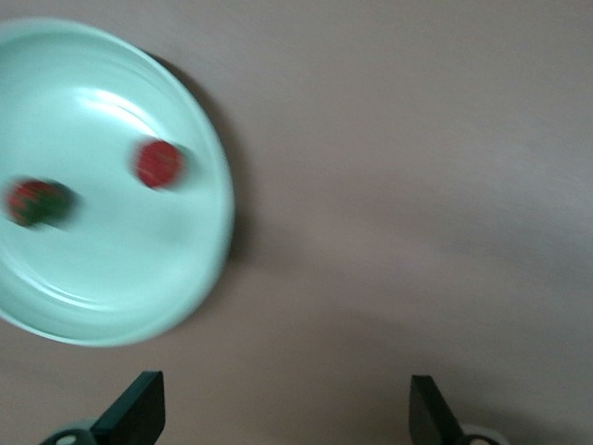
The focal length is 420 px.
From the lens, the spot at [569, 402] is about 28.6 centimeters away.
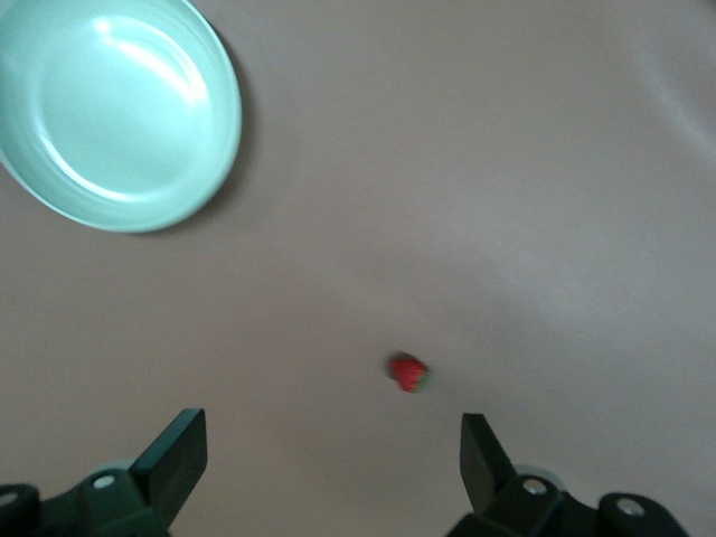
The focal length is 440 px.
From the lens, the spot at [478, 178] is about 39.0 centimeters away.
